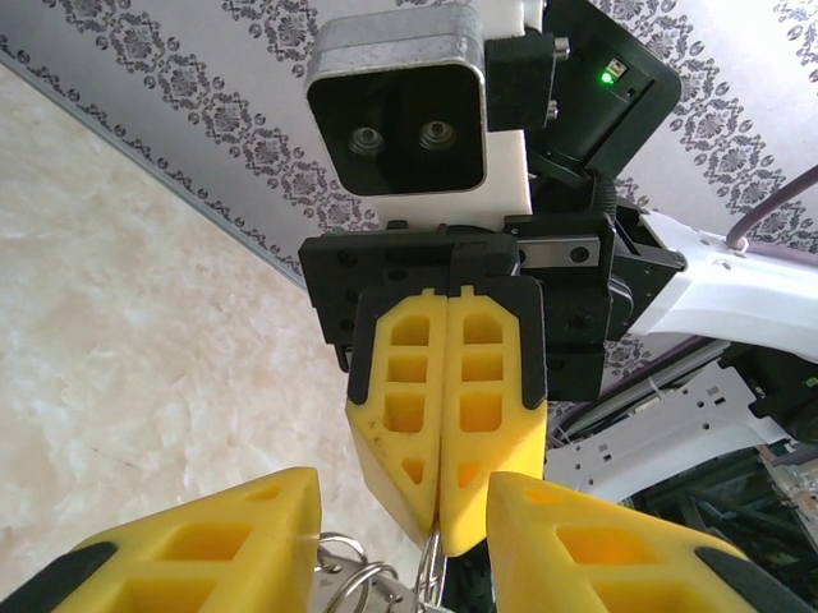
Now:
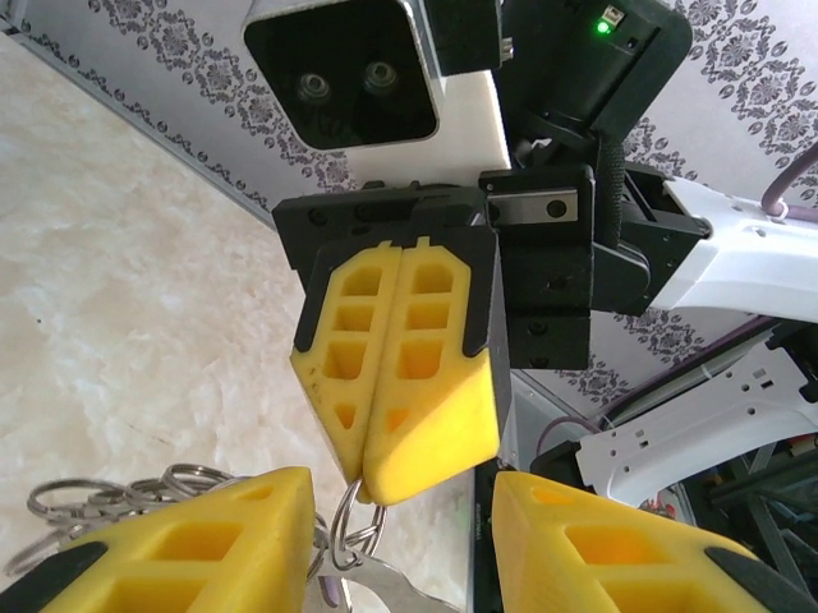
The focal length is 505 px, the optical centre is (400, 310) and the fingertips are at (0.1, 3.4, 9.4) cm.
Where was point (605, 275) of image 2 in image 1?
[613, 312]
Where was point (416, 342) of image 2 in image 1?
[474, 394]
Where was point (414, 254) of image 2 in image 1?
[460, 304]
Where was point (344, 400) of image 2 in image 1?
[410, 454]
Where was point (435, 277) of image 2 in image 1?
[481, 327]
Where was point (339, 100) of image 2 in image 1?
[390, 150]
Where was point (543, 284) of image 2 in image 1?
[563, 323]
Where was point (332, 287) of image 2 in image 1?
[380, 337]
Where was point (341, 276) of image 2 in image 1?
[388, 325]
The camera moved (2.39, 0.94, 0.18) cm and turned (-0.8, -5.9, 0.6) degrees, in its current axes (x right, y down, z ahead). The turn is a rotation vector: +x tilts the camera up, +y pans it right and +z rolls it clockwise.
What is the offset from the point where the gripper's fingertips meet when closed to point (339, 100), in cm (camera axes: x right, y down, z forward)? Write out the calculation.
Match in image 1: (390, 150)
Lens distortion: small
With the camera's turn undone = (390, 150) rotated by (0.8, 5.9, -0.6) degrees = (440, 142)
Disparity in x = 440 − 339 = 101 px
Pixels from centre = 440 − 400 = 40 px
Depth = (focal length × move right − pixels from centre × move ahead) / disparity = (505 × 2.39 − 40 × 0.18) / 101 = (1206.95 − 7.2) / 101 = 1199.75 / 101 = 11.9 cm
Right of the camera = (x − centre x) × depth / focal length = (339 − 400) × 11.9 / 505 = -1.4 cm
Down from the camera = (y − centre y) × depth / focal length = (100 − 310) × 11.9 / 505 = -4.9 cm
Offset = (right, down, depth) − fingertips = (-1.4, -4.9, 11.9) − (0.1, 3.4, 9.4) = (-1.5, -8.3, 2.5) cm
Between the fingers? no
